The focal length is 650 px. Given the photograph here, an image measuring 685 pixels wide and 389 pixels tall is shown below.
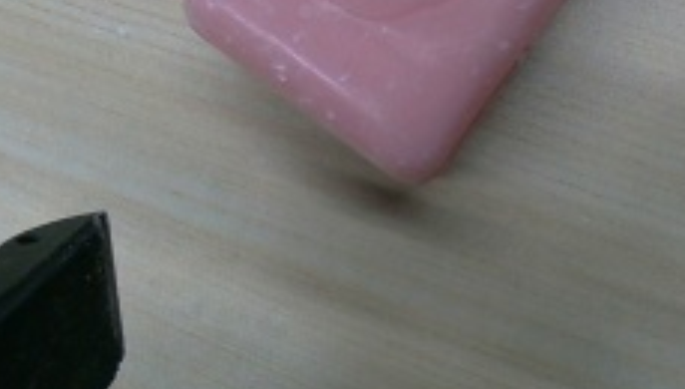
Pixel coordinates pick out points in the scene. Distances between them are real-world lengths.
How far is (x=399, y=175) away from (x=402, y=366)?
4.7cm

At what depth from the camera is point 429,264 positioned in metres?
0.132

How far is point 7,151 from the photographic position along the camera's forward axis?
0.144 metres

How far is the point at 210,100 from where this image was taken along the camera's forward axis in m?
0.138

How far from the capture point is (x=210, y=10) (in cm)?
10.6

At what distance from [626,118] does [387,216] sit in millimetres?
51

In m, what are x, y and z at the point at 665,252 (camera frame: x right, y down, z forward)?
(0.064, 0.011, 0.125)

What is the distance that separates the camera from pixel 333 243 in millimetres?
134

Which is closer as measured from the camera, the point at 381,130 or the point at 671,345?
the point at 381,130

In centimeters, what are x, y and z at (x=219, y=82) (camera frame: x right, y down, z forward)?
(-2.5, -2.3, 13.7)

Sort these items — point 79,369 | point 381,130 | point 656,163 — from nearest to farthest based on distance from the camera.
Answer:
point 79,369 → point 381,130 → point 656,163

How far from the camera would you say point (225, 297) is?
0.138 metres

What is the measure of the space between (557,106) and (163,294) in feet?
0.296

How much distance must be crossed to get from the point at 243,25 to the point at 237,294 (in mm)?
58

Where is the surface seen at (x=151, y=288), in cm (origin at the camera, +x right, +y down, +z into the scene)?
(-4.0, 2.0, 14.0)

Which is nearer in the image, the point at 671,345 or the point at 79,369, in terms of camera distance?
the point at 79,369

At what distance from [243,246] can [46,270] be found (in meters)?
0.063

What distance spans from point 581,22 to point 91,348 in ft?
0.343

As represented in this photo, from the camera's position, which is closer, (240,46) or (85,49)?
(240,46)

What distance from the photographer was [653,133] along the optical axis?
0.125 m

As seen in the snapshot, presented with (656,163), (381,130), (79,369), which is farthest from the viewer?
(656,163)

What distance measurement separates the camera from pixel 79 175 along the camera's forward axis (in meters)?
0.142

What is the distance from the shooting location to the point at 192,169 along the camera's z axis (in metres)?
0.138
